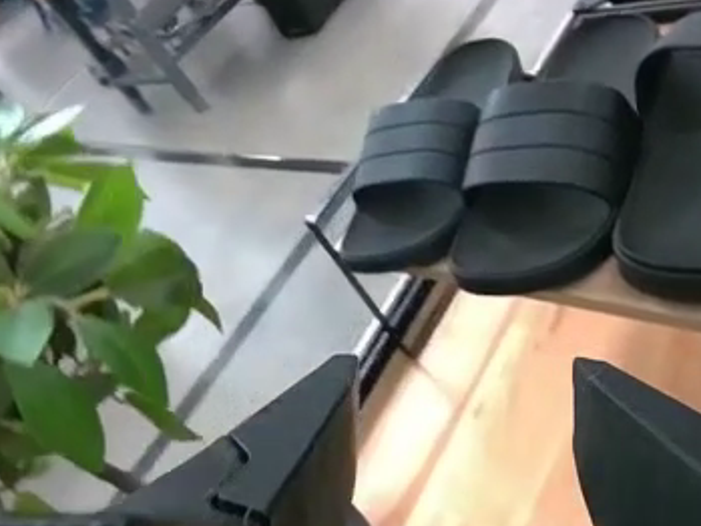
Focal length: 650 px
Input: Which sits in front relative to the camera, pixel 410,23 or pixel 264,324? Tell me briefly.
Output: It looks like pixel 264,324 is nearer.
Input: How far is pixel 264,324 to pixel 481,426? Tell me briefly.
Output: About 1.66 metres.
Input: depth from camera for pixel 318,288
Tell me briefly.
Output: 2.13 metres, roughly.
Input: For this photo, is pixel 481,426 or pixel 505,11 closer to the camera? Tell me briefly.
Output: Pixel 481,426 is the nearer one.
